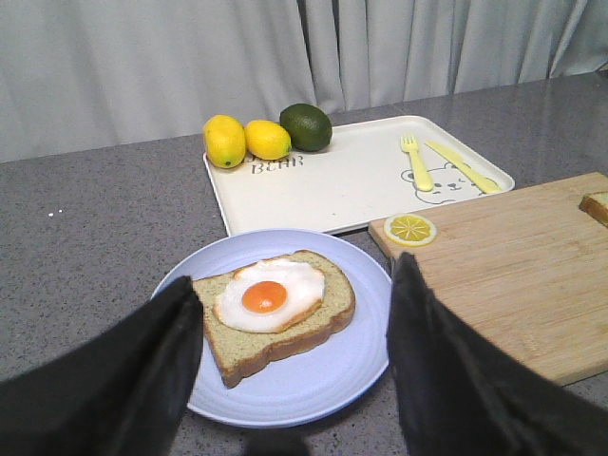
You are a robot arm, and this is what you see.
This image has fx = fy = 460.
Q1. Suppose a robot drags the wooden cutting board seen at [516, 260] a little to the left. Relative to the image, is that toward the centre or away from the centre? Return JSON.
A1. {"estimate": "toward the centre"}

Q2. With one ping from a sonar on the camera, would it pick up the echo off the lime seen at [307, 123] before the one off the fried egg seen at [269, 294]? Return JSON.
A2. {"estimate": "no"}

